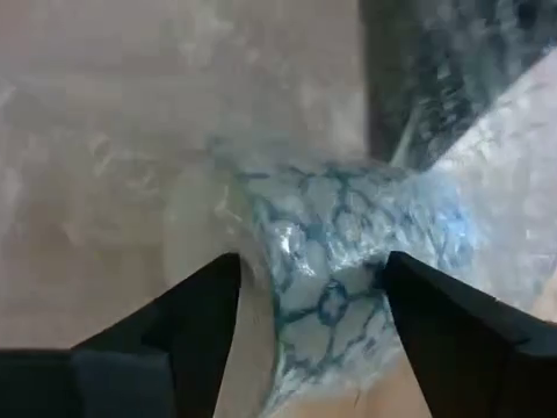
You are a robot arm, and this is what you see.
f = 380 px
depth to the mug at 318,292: 4in.
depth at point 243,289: 4in.
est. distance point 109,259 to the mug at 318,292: 3in.
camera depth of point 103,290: 5in.
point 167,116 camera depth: 5in.
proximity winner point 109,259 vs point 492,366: Point 492,366.
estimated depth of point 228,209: 4in.
